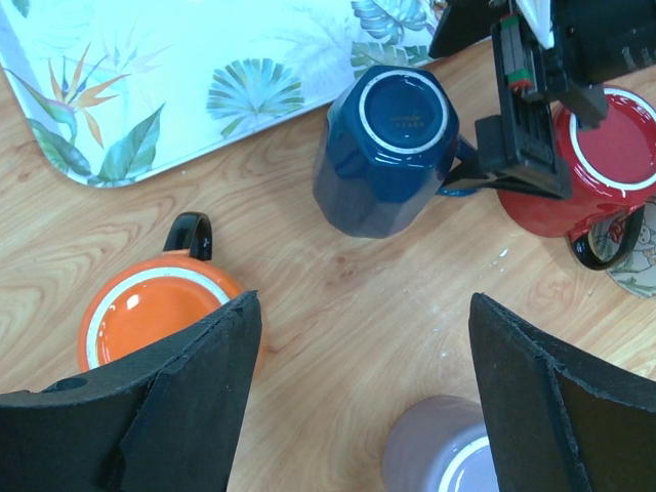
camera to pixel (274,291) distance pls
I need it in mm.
About 311 mm.
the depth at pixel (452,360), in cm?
It's roughly 31.0 cm from the lens.
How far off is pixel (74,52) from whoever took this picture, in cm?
It's roughly 33.2 cm from the lens.
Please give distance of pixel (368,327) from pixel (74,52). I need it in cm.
28.7 cm
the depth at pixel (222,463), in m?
Close to 0.113 m.
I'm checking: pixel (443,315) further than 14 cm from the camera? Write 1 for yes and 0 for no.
1
